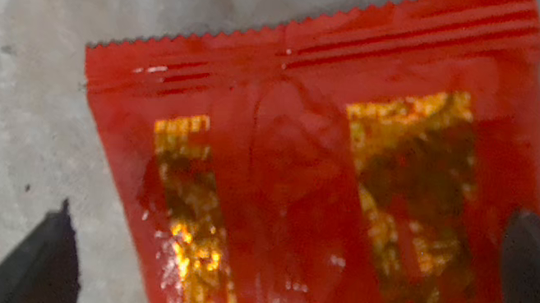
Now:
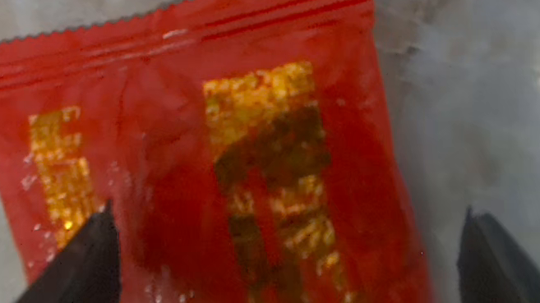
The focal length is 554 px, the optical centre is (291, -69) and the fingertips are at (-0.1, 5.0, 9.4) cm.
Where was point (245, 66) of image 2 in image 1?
[393, 91]
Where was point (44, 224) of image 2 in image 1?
[165, 232]
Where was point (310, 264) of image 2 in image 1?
[449, 294]
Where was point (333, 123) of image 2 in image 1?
[486, 156]
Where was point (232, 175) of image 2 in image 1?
[373, 201]
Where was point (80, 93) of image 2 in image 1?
[209, 102]
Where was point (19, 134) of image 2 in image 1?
[141, 137]
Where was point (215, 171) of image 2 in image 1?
[355, 195]
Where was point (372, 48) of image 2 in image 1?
[537, 82]
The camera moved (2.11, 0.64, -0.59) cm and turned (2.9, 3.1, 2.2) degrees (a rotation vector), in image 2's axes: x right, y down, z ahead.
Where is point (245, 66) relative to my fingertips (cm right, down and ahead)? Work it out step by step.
In image 1: (393, 91)
Lens distortion: small
Without the rotation = (393, 91) rotated by (-2.9, -3.1, -2.2) degrees = (370, 117)
Disparity in x = 370 - 245 = 125 px
Pixels from centre = 370 - 291 = 79 px
Depth = (focal length * move right - pixels from centre * move ahead) / disparity = (554 * 2.11 - 79 * (-0.59)) / 125 = (1168.94 - (-46.61)) / 125 = 1215.55 / 125 = 9.7 cm
Right of the camera: about -0.8 cm
Down from the camera: about 2.2 cm
From the fingertips = (right, down, depth) - fingertips = (-0.8, 2.2, 9.7) - (-0.1, 5.0, 9.4) = (-0.7, -2.8, 0.3) cm
Between the fingers? no
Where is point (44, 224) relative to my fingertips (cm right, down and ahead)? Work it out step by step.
In image 1: (165, 232)
Lens distortion: small
Without the rotation = (165, 232) rotated by (-2.9, -3.1, -2.2) degrees = (142, 279)
Disparity in x = 142 - 44 = 98 px
Pixels from centre = 142 - 291 = -149 px
Depth = (focal length * move right - pixels from centre * move ahead) / disparity = (554 * 2.11 - (-149) * (-0.59)) / 98 = (1168.94 - 87.91) / 98 = 1081.03 / 98 = 11.0 cm
Right of the camera: about -4.9 cm
Down from the camera: about 5.5 cm
From the fingertips = (right, down, depth) - fingertips = (-4.9, 5.5, 11.0) - (-0.1, 5.0, 9.4) = (-4.8, 0.5, 1.6) cm
Between the fingers? maybe
